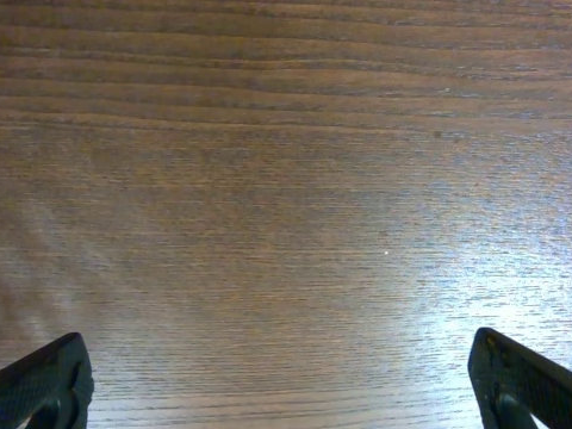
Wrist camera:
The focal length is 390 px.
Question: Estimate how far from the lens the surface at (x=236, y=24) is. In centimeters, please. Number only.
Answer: 14.2

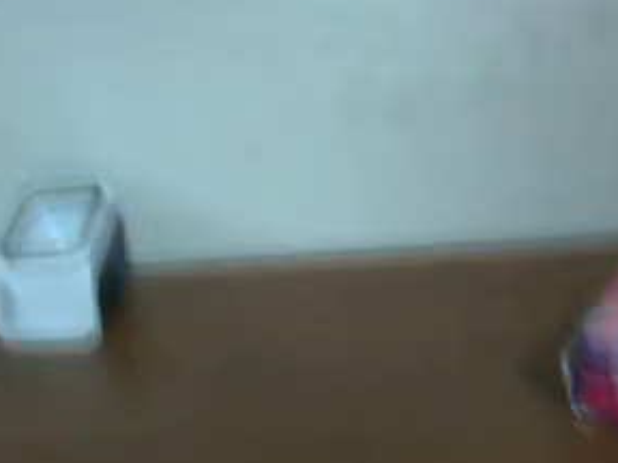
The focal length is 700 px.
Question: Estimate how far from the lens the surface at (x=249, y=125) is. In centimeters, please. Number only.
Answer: 62.2

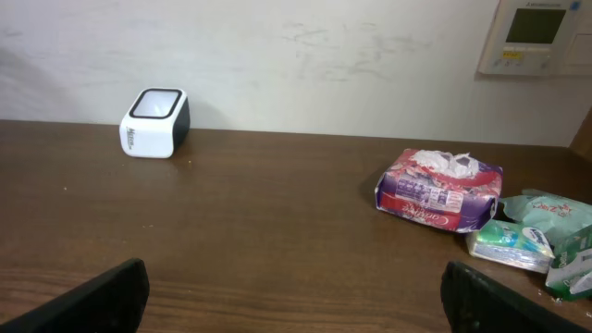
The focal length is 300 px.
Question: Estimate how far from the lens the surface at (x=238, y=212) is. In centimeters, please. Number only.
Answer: 39.6

